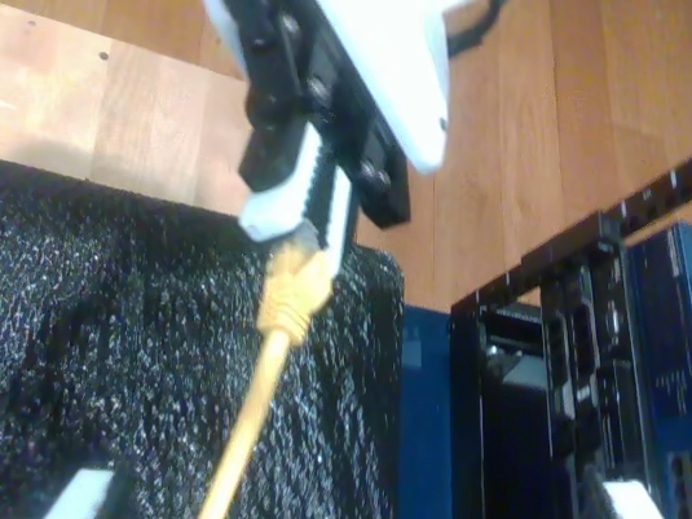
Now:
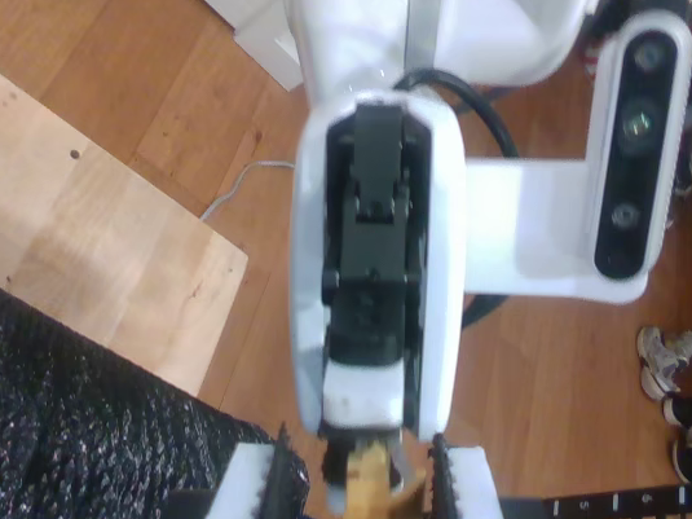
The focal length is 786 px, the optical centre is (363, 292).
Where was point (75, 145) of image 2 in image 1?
[101, 47]
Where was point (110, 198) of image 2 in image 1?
[149, 84]
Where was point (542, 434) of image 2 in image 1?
[690, 204]
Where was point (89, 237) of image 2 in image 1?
[143, 124]
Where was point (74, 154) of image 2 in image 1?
[103, 56]
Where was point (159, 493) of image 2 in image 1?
hidden
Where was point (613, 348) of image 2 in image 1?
out of view
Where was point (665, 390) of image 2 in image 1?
out of view
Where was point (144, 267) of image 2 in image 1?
[200, 135]
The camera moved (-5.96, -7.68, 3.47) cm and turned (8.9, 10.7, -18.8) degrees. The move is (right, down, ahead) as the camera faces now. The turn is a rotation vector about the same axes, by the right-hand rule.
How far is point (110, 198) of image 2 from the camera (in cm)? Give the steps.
Same point in image 1: (149, 84)
Lens distortion: small
Corrected for the turn = (149, 84) rotated by (-8.9, -10.7, 18.8) degrees = (58, 117)
Parallax in y = 117 - 198 = -81 px
Pixels from centre = 117 - 292 = -175 px
Depth = (focal length * move down - pixels from centre * move ahead) / parallax = (786 * (-7.68) - (-175) * 3.47) / (-81) = (-6036.48 - (-607.25)) / (-81) = -5429.23 / (-81) = 67.0 cm
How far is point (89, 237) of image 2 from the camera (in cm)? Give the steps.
Same point in image 1: (143, 124)
Lens distortion: small
Corrected for the turn = (143, 124) rotated by (-8.9, -10.7, 18.8) degrees = (36, 152)
Parallax in y = 152 - 237 = -85 px
Pixels from centre = 152 - 292 = -140 px
Depth = (focal length * move down - pixels from centre * move ahead) / parallax = (786 * (-7.68) - (-140) * 3.47) / (-85) = (-6036.48 - (-485.8)) / (-85) = -5550.68 / (-85) = 65.3 cm
